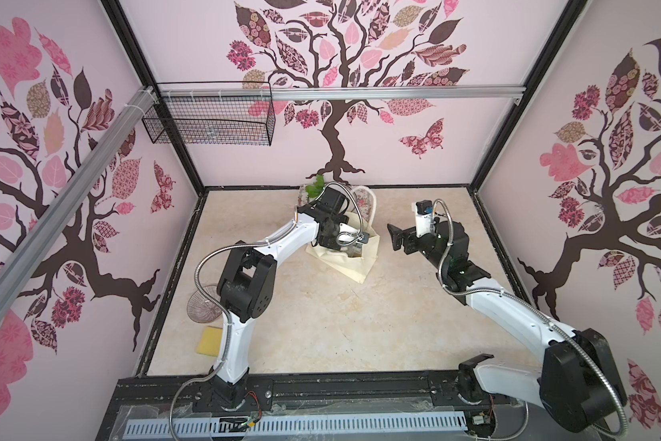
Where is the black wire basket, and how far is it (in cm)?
(224, 113), 108.4 cm
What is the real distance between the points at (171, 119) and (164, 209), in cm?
30.8
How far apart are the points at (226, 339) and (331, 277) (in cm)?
44.3
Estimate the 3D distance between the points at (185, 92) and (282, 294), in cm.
71.6
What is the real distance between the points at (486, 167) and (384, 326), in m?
0.77
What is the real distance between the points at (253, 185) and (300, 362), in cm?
75.8
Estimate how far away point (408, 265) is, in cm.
100.0
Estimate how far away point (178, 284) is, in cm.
95.1
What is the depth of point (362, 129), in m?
1.08
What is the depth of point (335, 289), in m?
0.95
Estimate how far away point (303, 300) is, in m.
0.93
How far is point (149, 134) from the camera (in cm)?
86.0
